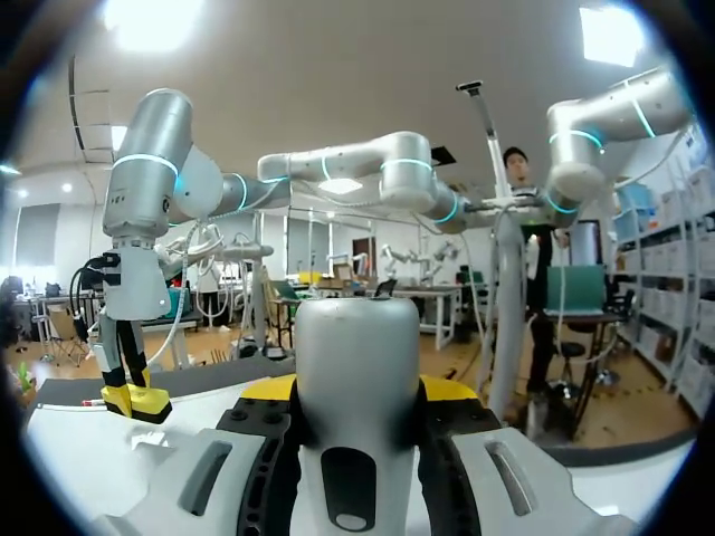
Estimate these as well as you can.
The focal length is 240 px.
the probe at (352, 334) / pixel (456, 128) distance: 2.97 meters
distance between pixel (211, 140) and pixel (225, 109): 0.65 meters
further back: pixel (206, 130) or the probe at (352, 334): Pixel (206, 130)
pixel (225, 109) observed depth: 1.64 meters
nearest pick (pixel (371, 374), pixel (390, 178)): Pixel (371, 374)
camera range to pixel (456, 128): 2.22 meters
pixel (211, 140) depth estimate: 2.09 meters
